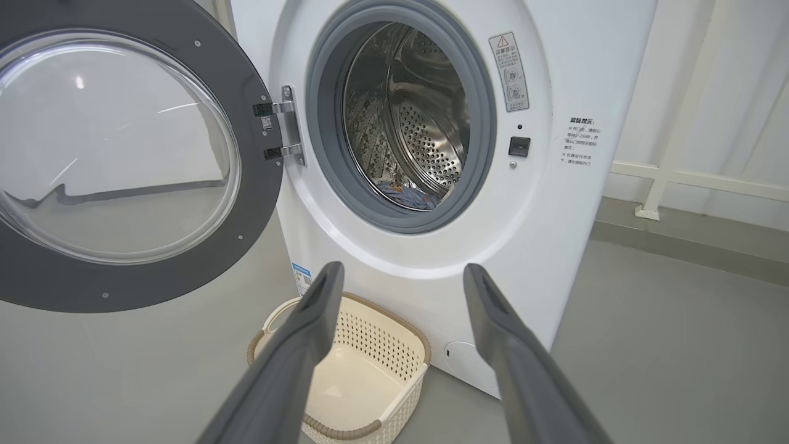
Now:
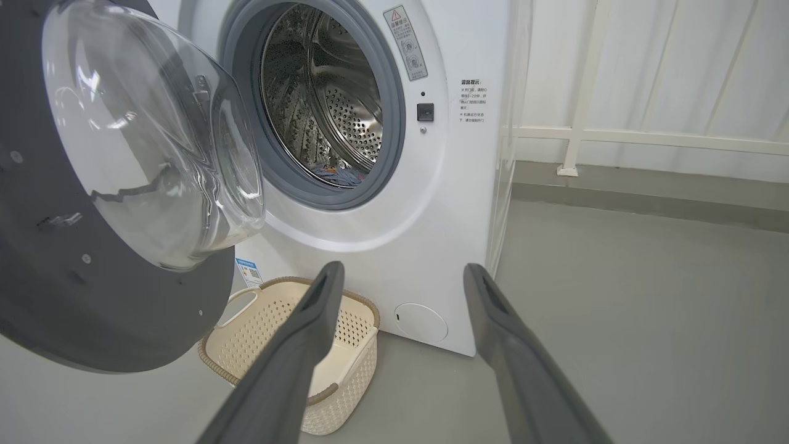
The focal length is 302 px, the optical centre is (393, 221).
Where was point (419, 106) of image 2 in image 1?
[513, 139]
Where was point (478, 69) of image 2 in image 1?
[591, 108]
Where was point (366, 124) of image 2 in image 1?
[436, 144]
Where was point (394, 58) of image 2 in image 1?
[492, 86]
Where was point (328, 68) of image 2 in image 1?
[407, 85]
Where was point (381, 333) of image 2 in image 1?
[430, 368]
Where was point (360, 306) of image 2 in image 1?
[410, 336]
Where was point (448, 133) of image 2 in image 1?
[543, 171]
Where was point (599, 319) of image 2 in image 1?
[676, 392]
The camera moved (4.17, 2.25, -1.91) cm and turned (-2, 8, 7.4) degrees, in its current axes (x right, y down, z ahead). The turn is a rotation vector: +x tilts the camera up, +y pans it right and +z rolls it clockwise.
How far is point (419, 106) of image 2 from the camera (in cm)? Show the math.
Same point in image 1: (513, 139)
Lens distortion: small
Without the rotation = (513, 139) rotated by (2, -8, -7.4) degrees = (456, 120)
Disparity in x = 456 − 419 = 37 px
Pixels from centre = 456 − 393 = 63 px
Depth = (focal length × move right − pixels from centre × move ahead) ÷ disparity = (302 × 4.17 − 63 × (-1.91)) ÷ 37 = (1259.34 − (-120.33)) ÷ 37 = 1379.67 ÷ 37 = 37.3 cm
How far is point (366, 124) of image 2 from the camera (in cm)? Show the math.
Same point in image 1: (436, 144)
Lens distortion: small
Without the rotation = (436, 144) rotated by (2, -8, -7.4) degrees = (383, 131)
Disparity in x = 383 − 366 = 17 px
Pixels from centre = 383 − 393 = -10 px
Depth = (focal length × move right − pixels from centre × move ahead) ÷ disparity = (302 × 4.17 − (-10) × (-1.91)) ÷ 17 = (1259.34 − 19.1) ÷ 17 = 1240.24 ÷ 17 = 73.0 cm
